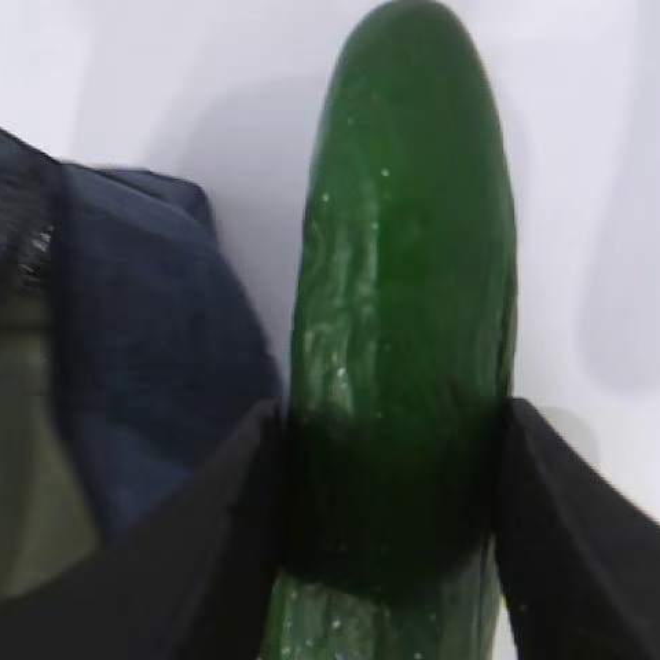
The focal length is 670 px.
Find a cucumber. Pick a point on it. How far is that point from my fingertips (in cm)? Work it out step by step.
Where the fingertips would meet: pixel (388, 446), depth ≈ 12.1 cm
Cucumber: pixel (402, 344), depth ≈ 10.8 cm
Forward = object depth − fingertip depth = 10.8 − 12.1 = -1.3 cm
Right of the fingertips ≈ 0.2 cm
Down from the fingertips ≈ -1.9 cm
Straight-line distance = √(forward² + right² + down²) = √((-1.3)² + 0.2² + (-1.9)²) = 2.3 cm
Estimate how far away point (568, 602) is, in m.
0.076
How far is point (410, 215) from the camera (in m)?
0.108
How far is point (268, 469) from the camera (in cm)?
9.9
